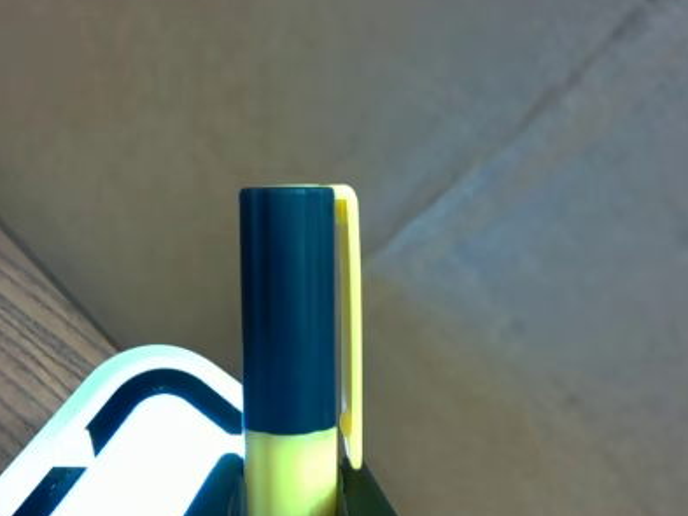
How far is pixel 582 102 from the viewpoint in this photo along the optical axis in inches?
5.65

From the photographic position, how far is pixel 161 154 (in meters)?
0.202

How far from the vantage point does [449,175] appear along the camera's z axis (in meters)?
0.163

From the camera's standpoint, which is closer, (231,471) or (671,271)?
(231,471)

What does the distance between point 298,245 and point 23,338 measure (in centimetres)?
18.4

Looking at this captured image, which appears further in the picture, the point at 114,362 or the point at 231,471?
the point at 114,362

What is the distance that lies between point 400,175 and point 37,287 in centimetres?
16.0

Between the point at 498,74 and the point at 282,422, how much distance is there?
0.363 feet

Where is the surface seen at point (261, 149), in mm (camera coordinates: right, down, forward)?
(-27, -35, 185)

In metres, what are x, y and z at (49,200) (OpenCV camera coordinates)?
(-0.127, -0.025, 0.237)

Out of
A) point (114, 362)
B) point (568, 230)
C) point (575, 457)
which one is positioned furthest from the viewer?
point (575, 457)

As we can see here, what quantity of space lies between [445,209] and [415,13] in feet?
0.175

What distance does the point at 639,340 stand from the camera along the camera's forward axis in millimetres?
159

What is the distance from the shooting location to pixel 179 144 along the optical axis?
0.647ft

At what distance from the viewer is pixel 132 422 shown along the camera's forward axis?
128 millimetres

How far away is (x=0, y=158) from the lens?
0.790 feet

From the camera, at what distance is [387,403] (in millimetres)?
202

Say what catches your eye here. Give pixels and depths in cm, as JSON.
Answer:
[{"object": "thin bar", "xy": [291, 315], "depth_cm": 7.5}, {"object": "white scanner", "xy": [95, 473], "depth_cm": 12.0}, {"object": "brown board", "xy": [585, 228], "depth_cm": 15.4}]
